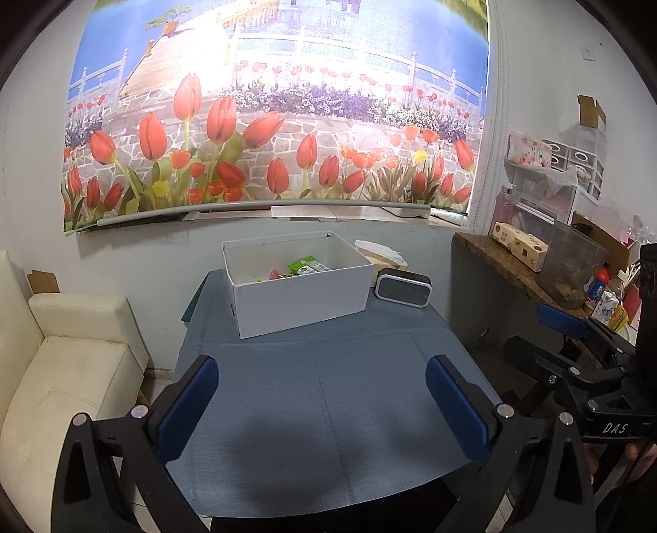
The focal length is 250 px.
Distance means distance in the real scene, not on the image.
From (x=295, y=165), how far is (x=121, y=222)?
1.859 ft

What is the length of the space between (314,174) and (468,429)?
0.699 metres

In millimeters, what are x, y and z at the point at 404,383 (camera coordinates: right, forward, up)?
(140, 399, -174)

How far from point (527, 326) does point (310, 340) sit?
1.342 m

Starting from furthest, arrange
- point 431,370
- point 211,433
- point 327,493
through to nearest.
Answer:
point 211,433 > point 327,493 > point 431,370

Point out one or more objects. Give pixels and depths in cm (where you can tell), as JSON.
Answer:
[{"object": "tabletop", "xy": [329, 410], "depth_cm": 34.8}, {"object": "snacks", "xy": [306, 267]}, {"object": "white box", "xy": [304, 299], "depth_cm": 47.9}]

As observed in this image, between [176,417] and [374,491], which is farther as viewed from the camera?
[374,491]

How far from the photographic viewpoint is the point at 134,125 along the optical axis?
0.423 m

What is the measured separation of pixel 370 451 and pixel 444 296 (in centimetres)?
87.8

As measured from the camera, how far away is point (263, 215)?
718 mm

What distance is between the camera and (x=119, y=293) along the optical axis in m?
0.703

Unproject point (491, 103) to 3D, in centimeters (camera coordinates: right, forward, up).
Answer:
(62.9, 60.3, 67.4)

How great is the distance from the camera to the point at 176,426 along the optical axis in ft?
0.219

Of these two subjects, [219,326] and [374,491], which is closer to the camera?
[374,491]

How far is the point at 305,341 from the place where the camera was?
476 mm

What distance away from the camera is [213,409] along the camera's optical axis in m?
0.320

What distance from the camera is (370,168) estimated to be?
695 mm

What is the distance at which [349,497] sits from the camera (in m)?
0.230
